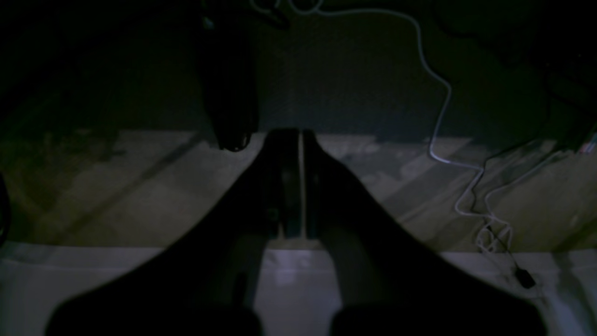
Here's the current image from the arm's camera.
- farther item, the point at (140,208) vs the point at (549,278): the point at (549,278)
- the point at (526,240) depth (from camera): 56.8 centimetres
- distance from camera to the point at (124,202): 44.0 centimetres
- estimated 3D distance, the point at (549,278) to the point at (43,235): 104.8 centimetres
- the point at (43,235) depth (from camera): 48.6 centimetres
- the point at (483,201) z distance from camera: 48.1 centimetres
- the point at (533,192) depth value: 47.0 centimetres
